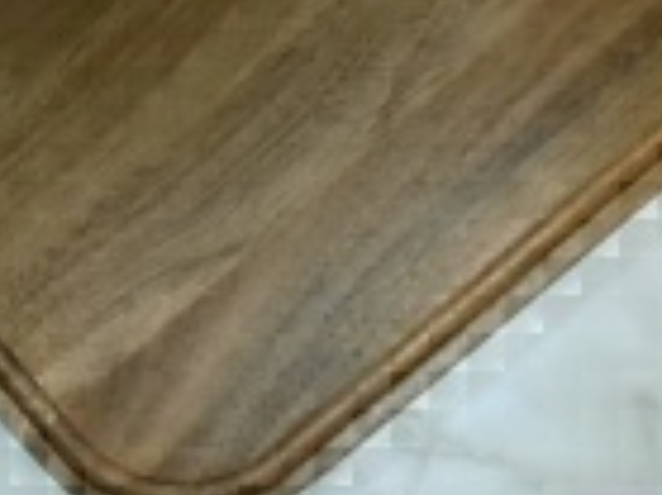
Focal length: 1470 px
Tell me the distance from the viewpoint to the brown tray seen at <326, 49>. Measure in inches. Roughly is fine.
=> 18
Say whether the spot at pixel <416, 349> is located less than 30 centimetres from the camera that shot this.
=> no
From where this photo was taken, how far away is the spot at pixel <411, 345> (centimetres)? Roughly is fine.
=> 45
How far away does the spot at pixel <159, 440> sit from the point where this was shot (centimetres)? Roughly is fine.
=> 45
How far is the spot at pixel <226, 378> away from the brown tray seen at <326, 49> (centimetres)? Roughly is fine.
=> 10
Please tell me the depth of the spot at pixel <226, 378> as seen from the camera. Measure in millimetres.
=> 446
